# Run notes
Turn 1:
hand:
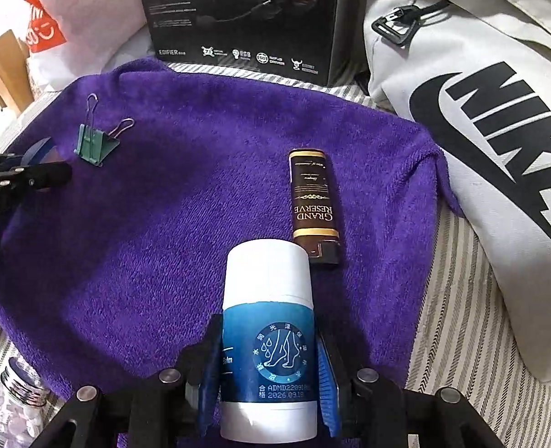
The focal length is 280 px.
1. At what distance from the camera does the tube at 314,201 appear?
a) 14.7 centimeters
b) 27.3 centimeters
a) 14.7 centimeters
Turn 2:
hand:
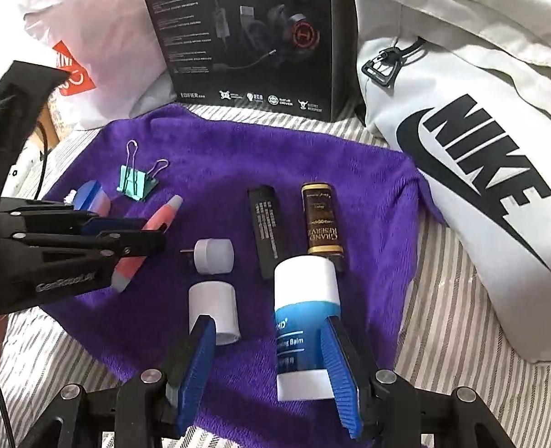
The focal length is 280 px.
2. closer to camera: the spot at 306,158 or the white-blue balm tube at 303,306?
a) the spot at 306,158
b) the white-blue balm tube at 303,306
b) the white-blue balm tube at 303,306
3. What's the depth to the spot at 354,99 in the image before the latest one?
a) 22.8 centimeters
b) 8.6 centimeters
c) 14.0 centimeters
a) 22.8 centimeters
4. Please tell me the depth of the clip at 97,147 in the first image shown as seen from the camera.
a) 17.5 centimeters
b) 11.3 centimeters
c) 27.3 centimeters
a) 17.5 centimeters
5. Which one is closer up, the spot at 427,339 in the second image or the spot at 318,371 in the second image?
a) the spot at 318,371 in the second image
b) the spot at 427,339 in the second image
a) the spot at 318,371 in the second image
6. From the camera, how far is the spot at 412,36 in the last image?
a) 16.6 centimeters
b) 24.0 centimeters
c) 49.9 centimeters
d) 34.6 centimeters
a) 16.6 centimeters
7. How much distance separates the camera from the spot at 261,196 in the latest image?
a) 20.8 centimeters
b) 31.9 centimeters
a) 20.8 centimeters
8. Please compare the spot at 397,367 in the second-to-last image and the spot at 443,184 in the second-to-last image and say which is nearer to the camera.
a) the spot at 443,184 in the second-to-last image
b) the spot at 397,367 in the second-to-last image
b) the spot at 397,367 in the second-to-last image
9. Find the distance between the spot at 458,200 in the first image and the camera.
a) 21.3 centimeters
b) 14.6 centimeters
b) 14.6 centimeters
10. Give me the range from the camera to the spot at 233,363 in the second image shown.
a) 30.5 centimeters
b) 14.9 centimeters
b) 14.9 centimeters
